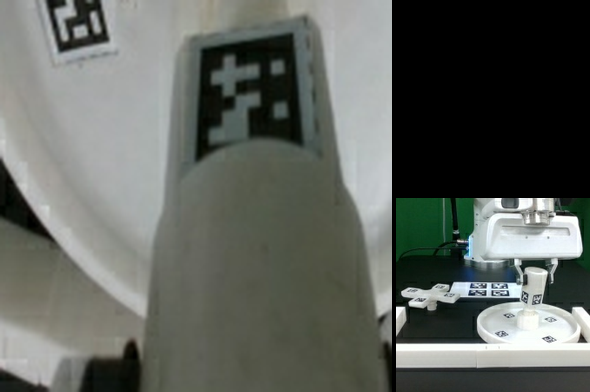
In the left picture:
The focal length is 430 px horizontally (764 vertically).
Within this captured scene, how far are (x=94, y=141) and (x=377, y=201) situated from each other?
0.389 feet

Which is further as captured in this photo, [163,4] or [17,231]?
[17,231]

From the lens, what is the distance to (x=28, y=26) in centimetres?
16.6

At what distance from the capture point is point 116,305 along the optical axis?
0.694 ft

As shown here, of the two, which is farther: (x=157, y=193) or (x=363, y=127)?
(x=157, y=193)

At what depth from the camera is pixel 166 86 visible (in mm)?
169

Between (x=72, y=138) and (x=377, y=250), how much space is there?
132mm

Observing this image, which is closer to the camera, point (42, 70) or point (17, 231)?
point (42, 70)

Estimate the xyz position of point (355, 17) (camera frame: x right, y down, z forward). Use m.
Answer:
(0.056, -0.035, 0.148)

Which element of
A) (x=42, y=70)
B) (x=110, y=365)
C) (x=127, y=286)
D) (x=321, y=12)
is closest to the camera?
(x=110, y=365)

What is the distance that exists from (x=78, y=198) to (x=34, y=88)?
0.105 feet

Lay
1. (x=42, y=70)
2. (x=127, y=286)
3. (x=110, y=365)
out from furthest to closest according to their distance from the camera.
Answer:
(x=127, y=286)
(x=42, y=70)
(x=110, y=365)

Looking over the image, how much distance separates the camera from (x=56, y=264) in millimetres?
209

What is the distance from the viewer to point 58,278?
0.208 meters

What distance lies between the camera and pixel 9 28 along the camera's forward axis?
0.166m

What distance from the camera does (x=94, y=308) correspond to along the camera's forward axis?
20.8 cm

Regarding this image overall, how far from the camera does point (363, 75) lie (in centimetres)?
15.5

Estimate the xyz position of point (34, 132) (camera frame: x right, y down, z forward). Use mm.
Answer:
(-65, -15, 180)

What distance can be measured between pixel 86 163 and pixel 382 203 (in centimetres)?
12.5

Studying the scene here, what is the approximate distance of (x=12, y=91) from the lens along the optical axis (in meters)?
0.173

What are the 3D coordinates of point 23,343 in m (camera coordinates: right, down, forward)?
(-0.076, 0.037, 0.201)

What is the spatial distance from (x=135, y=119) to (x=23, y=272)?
7.1 cm
